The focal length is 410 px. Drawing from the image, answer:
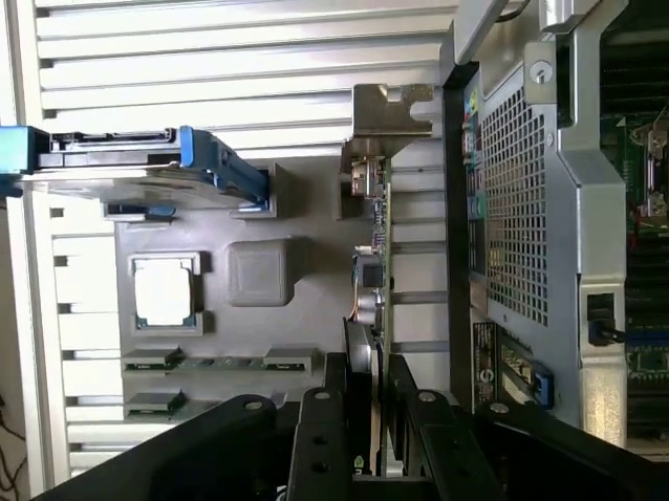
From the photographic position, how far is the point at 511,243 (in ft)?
0.740

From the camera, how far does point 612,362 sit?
0.152 m

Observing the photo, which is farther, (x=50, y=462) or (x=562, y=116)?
(x=50, y=462)

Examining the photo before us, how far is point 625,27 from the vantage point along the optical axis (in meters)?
0.275

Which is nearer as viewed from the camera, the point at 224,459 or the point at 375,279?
the point at 224,459

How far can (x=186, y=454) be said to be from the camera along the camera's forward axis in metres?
0.083

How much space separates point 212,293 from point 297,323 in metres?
0.072

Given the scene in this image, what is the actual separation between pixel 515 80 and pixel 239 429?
20.1 cm

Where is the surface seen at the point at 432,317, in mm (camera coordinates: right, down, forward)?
(78, 53, 326)

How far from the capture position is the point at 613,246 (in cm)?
15.0

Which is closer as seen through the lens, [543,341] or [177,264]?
[543,341]

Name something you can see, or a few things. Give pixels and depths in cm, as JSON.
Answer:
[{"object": "gpu", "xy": [372, 261], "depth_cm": 15.7}]

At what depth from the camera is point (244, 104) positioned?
1.084 feet

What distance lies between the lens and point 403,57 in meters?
0.320

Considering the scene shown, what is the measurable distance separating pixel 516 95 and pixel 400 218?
13.8cm

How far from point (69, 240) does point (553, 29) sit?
362mm

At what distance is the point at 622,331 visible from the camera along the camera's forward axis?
15.2cm

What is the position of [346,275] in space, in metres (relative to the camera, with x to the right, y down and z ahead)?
(0.009, 0.019, 0.323)
